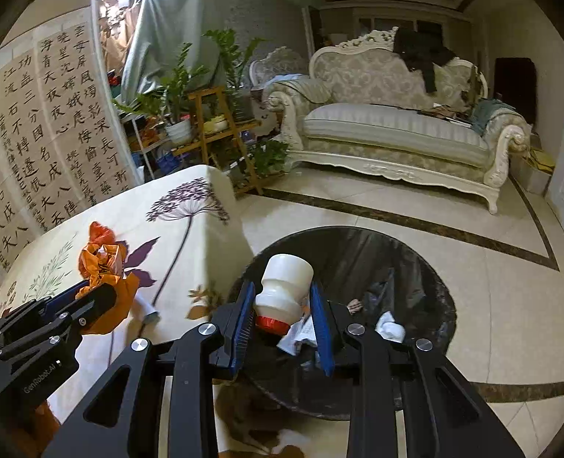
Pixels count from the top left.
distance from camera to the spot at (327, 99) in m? approximately 1.63 meters
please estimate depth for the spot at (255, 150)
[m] approximately 1.46 meters
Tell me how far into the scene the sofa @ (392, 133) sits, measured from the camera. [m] approximately 1.15 meters
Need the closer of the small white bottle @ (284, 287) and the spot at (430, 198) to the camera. the small white bottle @ (284, 287)
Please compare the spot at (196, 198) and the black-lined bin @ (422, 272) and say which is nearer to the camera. the black-lined bin @ (422, 272)
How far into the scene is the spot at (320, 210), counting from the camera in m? approximately 1.31 meters
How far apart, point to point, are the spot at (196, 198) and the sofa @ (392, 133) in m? approximately 1.25 meters
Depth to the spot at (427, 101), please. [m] approximately 1.31 meters
